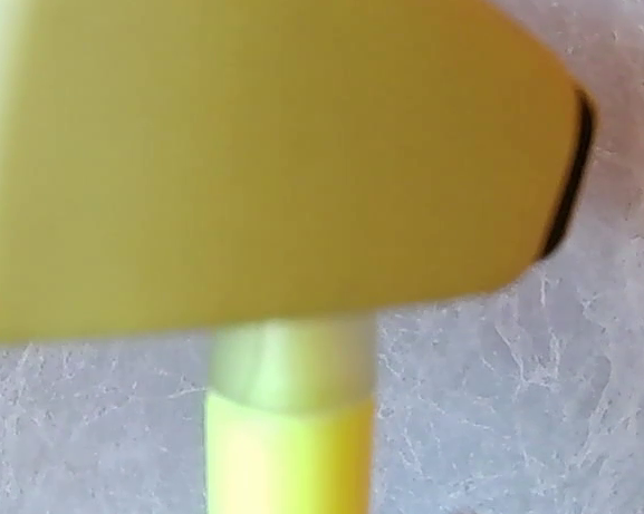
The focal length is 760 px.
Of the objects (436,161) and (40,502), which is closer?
(436,161)

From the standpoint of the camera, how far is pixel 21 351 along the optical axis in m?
0.428

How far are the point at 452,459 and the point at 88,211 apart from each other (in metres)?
0.267

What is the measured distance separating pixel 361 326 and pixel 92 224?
3.0 centimetres

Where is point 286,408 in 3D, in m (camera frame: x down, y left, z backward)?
(0.013, 0.003, -0.062)

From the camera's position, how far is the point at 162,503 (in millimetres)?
324

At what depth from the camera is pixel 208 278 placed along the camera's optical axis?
0.041 metres

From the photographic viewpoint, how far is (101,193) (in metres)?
0.037

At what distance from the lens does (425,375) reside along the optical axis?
312 mm

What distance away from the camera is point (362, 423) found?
0.216 feet

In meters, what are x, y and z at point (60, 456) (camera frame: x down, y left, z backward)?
(0.105, 0.135, -0.365)

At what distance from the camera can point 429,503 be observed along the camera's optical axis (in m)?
0.277

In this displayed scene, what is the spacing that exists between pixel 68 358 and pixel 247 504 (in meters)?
0.368

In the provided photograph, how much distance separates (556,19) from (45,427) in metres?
0.371

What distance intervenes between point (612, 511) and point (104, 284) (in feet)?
0.831

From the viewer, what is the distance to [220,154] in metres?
0.039

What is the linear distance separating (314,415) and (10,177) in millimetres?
36

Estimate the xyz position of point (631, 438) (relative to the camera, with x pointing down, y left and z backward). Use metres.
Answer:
(0.068, -0.117, -0.257)

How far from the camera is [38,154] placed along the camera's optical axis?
0.115 ft

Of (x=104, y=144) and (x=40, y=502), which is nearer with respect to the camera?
(x=104, y=144)
